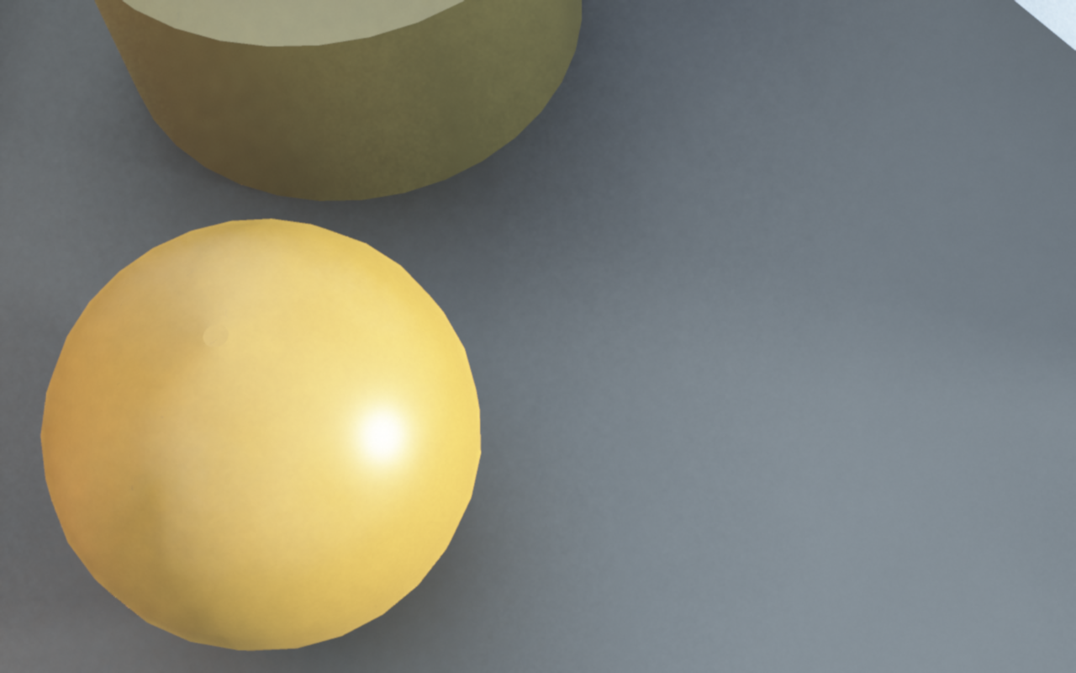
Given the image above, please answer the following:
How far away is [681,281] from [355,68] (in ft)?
0.242

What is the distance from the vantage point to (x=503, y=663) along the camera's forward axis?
228mm

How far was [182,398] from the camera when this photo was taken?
0.588ft

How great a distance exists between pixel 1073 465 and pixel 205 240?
155 mm

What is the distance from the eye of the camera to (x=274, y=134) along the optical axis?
252mm

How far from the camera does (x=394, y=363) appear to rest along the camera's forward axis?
19.0 cm

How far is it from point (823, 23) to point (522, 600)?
0.459ft

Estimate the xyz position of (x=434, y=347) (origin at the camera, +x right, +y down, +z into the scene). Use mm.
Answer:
(-15, 2, 198)

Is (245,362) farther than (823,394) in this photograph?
No

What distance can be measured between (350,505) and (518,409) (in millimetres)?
69

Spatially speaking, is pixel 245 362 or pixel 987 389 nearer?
pixel 245 362

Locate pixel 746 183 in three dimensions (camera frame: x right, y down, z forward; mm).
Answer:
(42, -31, 270)

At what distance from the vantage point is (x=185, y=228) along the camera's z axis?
0.883 feet

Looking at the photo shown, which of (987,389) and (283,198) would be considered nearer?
(987,389)

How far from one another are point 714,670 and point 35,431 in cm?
13.1

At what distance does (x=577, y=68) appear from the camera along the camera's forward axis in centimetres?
28.4

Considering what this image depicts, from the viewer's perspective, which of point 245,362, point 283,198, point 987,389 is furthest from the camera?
point 283,198

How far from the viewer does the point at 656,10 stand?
290 mm

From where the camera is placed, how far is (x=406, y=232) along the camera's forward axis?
0.876 ft

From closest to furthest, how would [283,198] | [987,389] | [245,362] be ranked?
[245,362]
[987,389]
[283,198]

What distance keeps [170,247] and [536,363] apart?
0.258 ft

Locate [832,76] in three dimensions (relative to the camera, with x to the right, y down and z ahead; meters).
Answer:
(0.061, -0.054, 0.281)

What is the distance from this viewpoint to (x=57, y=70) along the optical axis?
288 mm
